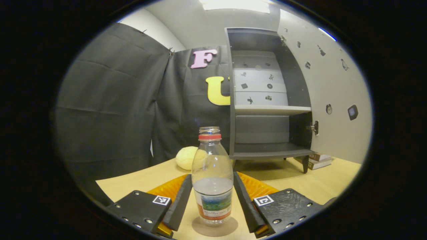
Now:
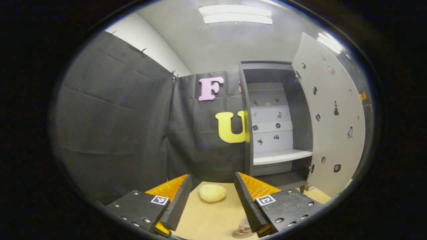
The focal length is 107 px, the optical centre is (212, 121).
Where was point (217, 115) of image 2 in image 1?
[207, 79]
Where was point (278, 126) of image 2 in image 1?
[270, 86]
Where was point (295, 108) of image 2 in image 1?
[286, 70]
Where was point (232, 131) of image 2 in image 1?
[222, 93]
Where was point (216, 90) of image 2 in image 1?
[208, 60]
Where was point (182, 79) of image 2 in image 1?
[178, 53]
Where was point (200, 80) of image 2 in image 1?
[194, 52]
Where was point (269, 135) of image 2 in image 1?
[260, 94]
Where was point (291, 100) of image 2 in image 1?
[282, 64]
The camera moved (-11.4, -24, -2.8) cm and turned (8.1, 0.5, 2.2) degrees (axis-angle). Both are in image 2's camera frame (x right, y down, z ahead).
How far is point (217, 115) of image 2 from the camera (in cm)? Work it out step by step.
Same point in image 1: (207, 79)
Lens distortion: too large to triangulate
Estimated depth ≈ 102.2 cm
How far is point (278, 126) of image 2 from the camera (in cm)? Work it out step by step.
Same point in image 1: (270, 86)
Lens distortion: too large to triangulate
Estimated depth ≈ 71.0 cm
